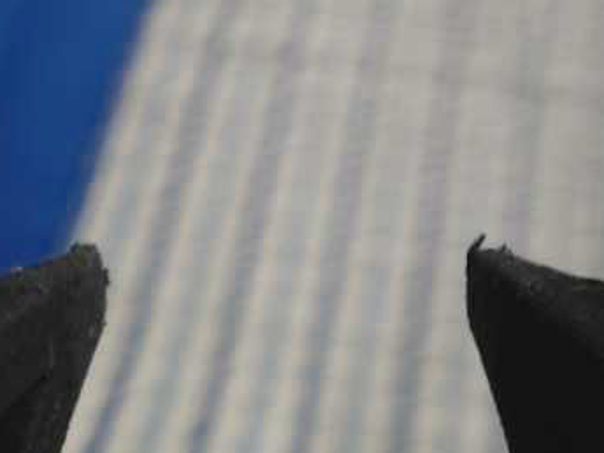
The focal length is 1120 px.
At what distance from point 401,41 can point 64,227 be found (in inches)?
4.97

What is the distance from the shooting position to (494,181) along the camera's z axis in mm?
339

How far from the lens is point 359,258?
0.33 metres

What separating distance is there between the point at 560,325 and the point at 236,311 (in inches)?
7.90

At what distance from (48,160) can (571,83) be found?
0.17 metres

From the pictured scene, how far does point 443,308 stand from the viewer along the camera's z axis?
31.7cm

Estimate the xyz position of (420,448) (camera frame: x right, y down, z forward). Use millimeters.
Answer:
(31, 58, 295)

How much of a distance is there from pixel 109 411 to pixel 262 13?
0.15 meters

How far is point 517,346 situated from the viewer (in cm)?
14.0

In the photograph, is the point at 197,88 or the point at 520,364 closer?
the point at 520,364

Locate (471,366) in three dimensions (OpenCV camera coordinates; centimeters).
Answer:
(4.6, 3.8, 30.7)

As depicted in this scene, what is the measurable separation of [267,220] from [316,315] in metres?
0.04

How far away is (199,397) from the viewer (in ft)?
0.99

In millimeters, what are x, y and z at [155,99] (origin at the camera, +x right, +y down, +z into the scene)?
(-47, -41, 358)

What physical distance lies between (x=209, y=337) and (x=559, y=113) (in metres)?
0.13

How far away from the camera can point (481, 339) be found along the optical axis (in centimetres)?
15.8

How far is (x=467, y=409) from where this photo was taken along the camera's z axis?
300mm

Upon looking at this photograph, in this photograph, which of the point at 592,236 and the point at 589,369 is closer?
the point at 589,369

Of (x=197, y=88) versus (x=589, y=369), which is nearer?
(x=589, y=369)

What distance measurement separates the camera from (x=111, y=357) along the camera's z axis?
0.31 m

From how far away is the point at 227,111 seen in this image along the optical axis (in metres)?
0.35
